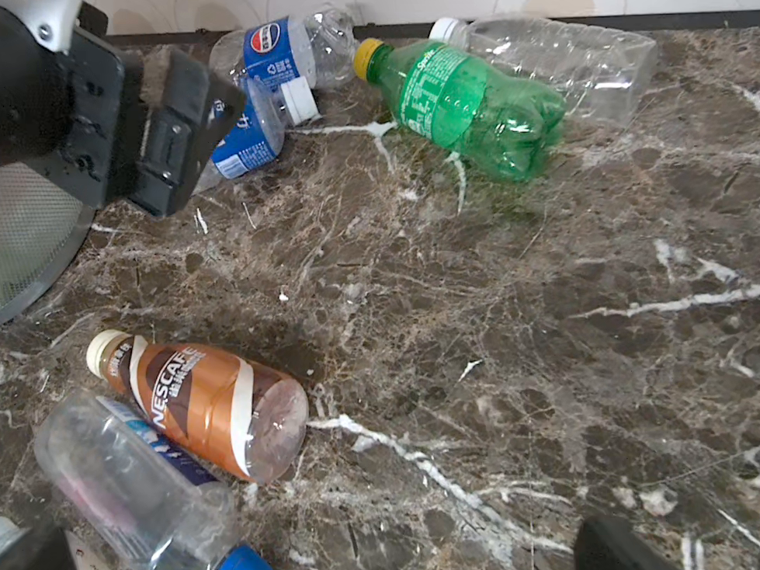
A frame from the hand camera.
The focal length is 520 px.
**Question:** Looking at a transparency of this image from the side where it reads correctly, is the brown bottle at (209, 406) to the right or left?
**Answer:** left

**Question:** Measuring the gap starting at the blue-capped bottle at (144, 497) and ending at the gripper, which direction would the ruler point, from the camera's view, right or left?
**Answer:** right

**Question:** If I tell the robot to shift its gripper rightward in the camera frame, will that help it reach the blue-capped bottle at (144, 497)?
**Answer:** no

